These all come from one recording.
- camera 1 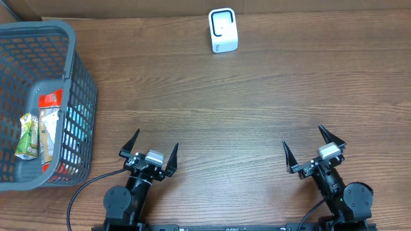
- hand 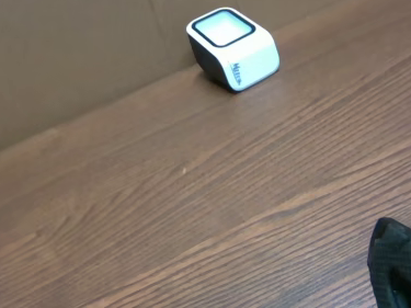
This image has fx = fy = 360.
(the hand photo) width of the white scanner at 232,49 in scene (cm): 11.1
